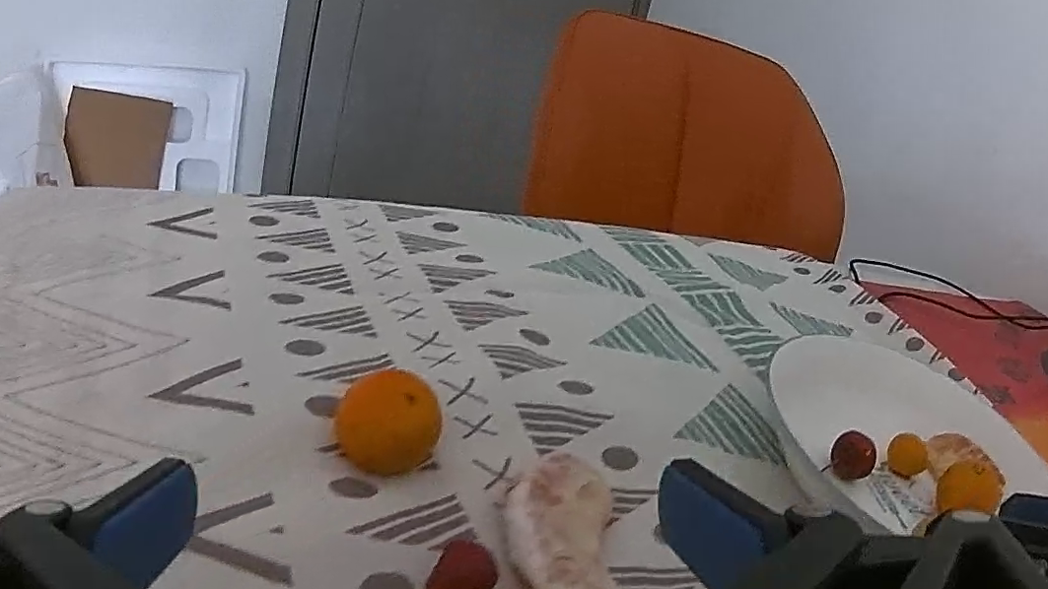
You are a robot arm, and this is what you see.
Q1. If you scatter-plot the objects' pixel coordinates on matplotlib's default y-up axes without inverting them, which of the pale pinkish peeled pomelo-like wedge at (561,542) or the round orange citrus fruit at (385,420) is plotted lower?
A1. the round orange citrus fruit

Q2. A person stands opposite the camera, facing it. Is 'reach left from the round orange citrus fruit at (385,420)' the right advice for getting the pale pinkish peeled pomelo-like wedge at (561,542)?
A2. yes

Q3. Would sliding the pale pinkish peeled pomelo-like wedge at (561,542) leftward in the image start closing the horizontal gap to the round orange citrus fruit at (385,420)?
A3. yes

